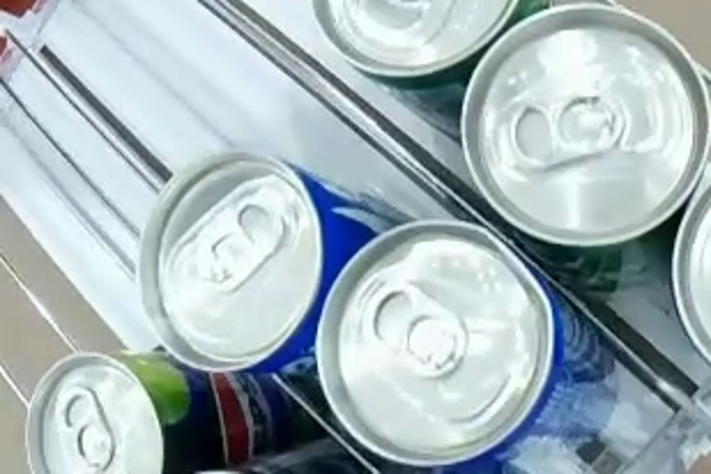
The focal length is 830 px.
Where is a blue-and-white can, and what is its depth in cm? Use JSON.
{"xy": [251, 238], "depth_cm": 18.4}
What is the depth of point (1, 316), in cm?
37.2
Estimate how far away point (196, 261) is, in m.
0.19
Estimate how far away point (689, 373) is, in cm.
29.4
